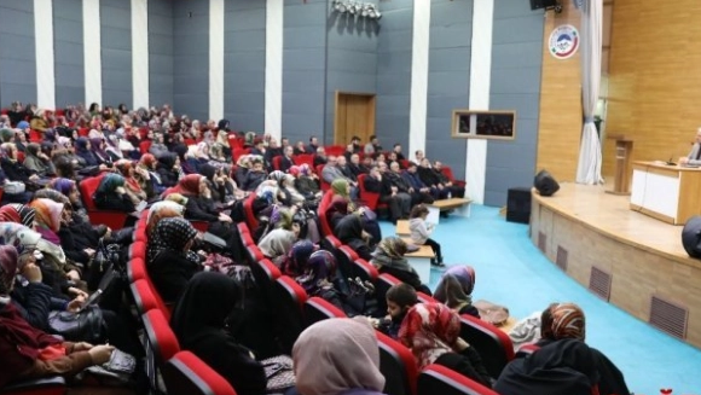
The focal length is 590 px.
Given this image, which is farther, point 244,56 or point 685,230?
point 244,56

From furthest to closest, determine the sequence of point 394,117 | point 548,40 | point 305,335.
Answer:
point 394,117 > point 548,40 > point 305,335

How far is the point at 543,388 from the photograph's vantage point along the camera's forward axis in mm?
2168

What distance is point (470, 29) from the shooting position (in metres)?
12.0

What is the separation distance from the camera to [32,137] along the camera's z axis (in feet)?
30.5

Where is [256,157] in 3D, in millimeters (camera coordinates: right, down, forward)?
(-1418, -602, 8914)

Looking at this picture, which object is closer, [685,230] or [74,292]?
[74,292]

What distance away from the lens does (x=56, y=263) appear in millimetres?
3517

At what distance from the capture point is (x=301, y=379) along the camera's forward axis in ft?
4.94

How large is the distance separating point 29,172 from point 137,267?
16.0 feet

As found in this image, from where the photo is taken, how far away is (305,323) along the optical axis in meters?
2.82

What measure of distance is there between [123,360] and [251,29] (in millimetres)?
12471

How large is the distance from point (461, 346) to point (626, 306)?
3.24 meters

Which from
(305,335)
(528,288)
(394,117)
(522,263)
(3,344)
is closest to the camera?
(305,335)

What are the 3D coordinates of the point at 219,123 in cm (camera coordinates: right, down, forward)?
(-301, -169, 1349)

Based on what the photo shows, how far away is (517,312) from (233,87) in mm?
10772

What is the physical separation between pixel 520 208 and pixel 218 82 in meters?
8.21

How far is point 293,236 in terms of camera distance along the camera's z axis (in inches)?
164

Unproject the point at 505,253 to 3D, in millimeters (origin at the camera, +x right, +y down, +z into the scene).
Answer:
(1936, 695, 7425)

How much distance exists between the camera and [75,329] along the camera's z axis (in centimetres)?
257

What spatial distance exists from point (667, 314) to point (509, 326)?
1836 millimetres

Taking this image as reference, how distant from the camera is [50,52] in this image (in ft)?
40.7
